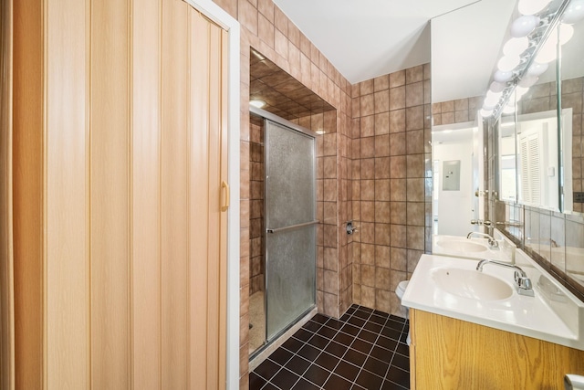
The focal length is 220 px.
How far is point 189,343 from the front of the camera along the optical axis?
3.18 ft

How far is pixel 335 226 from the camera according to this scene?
7.11 feet

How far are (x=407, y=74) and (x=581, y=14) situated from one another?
1447mm

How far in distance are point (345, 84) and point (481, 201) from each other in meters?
1.60

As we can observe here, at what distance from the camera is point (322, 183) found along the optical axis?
2.25 meters

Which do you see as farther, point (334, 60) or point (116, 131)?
point (334, 60)

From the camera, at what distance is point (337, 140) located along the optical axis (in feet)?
7.09

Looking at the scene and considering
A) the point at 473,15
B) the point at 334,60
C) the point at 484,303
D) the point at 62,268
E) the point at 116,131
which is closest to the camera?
the point at 62,268

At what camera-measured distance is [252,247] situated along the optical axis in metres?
2.78

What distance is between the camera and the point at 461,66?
1.61 meters

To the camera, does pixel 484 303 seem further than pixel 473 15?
No

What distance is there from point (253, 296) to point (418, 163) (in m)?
2.32

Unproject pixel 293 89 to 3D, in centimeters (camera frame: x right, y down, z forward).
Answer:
(1, -85, 181)

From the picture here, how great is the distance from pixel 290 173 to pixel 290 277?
0.93 metres

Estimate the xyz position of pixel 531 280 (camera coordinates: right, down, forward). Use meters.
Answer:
(1.08, 0.39, 1.01)

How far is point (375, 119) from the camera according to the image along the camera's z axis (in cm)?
228

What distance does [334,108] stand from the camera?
2.13 metres

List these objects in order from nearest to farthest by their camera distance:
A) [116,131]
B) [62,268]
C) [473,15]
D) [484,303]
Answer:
[62,268]
[116,131]
[484,303]
[473,15]

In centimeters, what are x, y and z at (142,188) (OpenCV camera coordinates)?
(-55, -2, 82)

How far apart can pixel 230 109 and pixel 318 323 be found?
1994 millimetres

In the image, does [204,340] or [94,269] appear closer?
[94,269]

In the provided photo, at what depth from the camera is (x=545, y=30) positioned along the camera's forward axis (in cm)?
101

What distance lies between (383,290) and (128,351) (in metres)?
2.13
